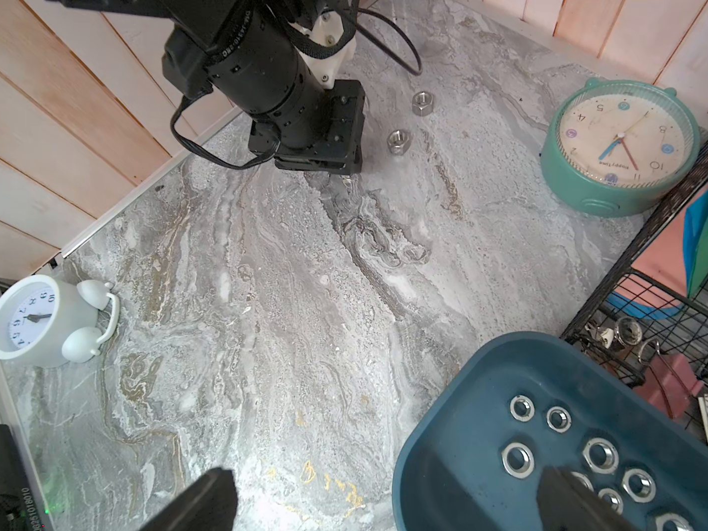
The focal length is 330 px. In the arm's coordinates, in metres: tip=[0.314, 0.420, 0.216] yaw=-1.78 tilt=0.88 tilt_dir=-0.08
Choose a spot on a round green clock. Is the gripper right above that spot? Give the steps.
Round green clock: at (622, 144)
Spot straight below the gripper: (428, 461)
Offset right in the picture ≈ 0.192 m
Offset up in the picture ≈ 0.255 m
Picture right, in the arm's axes = (cos(yaw), sin(yaw)) = (cos(-1.78), sin(-1.78)) = (-0.208, -0.978)
Picture up, in the arm's axes = (-sin(yaw), cos(yaw)) = (0.978, -0.208)
Move = offset right · picture right + offset up · picture up = 0.192 · (-0.208, -0.978) + 0.255 · (0.978, -0.208) = (0.209, -0.241) m
New position = tip + move = (0.314, 0.420) + (0.209, -0.241) = (0.523, 0.179) m
Distance to move = √(0.209² + (-0.241)²) = 0.319 m
Lined up (within 0.02 m)? 0.319 ≥ 0.02, so no
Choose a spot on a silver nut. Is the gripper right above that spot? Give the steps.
Silver nut: at (423, 100)
Spot straight below the gripper: (428, 461)
Offset right in the picture ≈ 0.007 m
Offset up in the picture ≈ 0.376 m
Picture right, in the arm's axes = (cos(yaw), sin(yaw)) = (cos(-1.78), sin(-1.78)) = (-0.208, -0.978)
Picture up, in the arm's axes = (-sin(yaw), cos(yaw)) = (0.978, -0.208)
Move = offset right · picture right + offset up · picture up = 0.007 · (-0.208, -0.978) + 0.376 · (0.978, -0.208) = (0.366, -0.085) m
New position = tip + move = (0.314, 0.420) + (0.366, -0.085) = (0.680, 0.335) m
Distance to move = √(0.366² + (-0.085)²) = 0.376 m
Lined up (within 0.02 m)? 0.376 ≥ 0.02, so no
